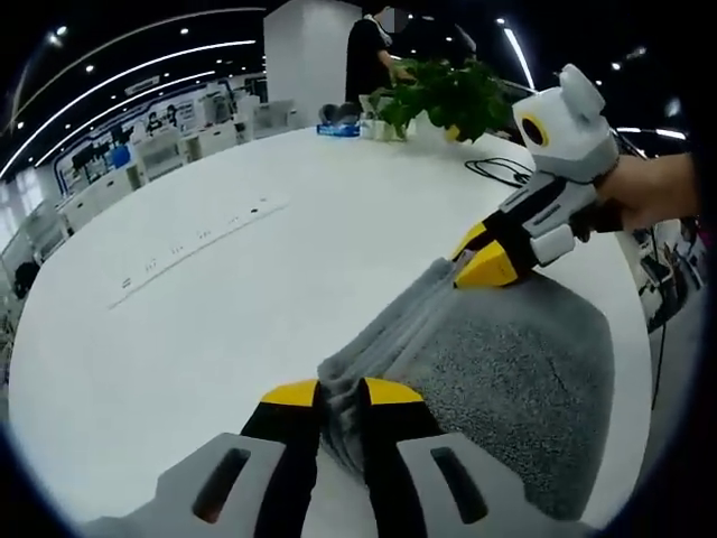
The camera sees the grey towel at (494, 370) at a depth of 0.12 metres.
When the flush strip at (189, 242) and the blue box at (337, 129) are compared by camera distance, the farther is the blue box.
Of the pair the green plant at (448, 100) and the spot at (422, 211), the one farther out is the green plant at (448, 100).
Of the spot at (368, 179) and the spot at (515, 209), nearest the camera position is the spot at (515, 209).
